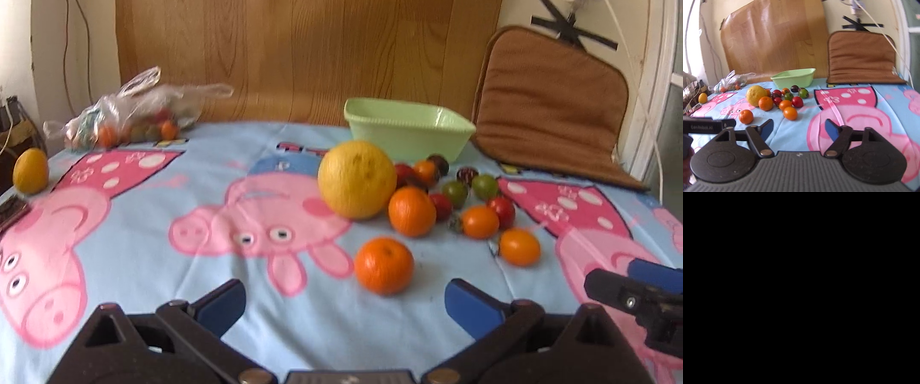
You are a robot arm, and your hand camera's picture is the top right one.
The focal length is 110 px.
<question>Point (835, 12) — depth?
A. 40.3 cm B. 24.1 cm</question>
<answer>A.</answer>
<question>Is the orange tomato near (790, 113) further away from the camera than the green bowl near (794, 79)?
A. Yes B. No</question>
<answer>B.</answer>
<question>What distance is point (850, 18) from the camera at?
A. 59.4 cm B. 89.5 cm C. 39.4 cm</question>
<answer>C.</answer>
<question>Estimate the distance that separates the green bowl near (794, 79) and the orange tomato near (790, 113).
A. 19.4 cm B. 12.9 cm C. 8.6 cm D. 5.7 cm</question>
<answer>A.</answer>
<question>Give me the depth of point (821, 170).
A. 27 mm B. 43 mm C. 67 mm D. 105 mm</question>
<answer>B.</answer>
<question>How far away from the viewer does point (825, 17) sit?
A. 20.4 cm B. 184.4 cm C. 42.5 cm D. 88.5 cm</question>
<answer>C.</answer>
